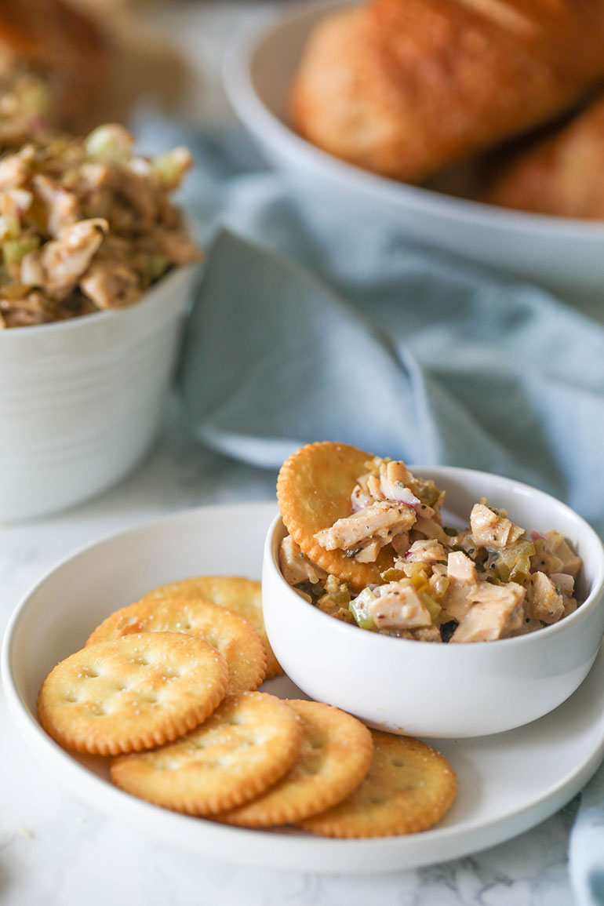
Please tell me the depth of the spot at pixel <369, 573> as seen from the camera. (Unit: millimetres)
Approximately 350 mm.
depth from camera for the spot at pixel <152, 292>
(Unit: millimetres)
Approximately 431 mm.
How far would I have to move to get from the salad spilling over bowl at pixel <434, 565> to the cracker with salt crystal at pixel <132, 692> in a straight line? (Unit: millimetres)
Approximately 81 mm.
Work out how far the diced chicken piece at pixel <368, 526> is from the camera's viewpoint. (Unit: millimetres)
Approximately 346 mm.
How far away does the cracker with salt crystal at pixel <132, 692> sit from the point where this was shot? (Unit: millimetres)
Approximately 337 mm.
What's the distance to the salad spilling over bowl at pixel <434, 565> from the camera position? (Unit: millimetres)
Approximately 346 mm.
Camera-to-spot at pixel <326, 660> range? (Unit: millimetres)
Approximately 334 mm.
